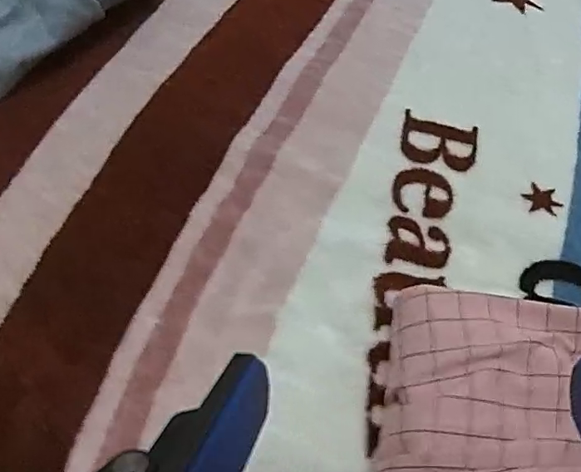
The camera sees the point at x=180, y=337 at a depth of 259 millimetres.
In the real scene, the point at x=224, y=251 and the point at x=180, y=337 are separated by 54 millimetres, point to point.
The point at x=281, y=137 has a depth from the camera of 318 millimetres.
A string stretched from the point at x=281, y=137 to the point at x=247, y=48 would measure 91 millimetres.
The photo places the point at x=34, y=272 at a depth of 277 millimetres.
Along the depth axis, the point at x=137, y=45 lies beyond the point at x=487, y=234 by 85 millimetres.
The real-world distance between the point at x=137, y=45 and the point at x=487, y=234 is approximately 293 millimetres.
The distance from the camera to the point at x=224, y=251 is 281 millimetres.
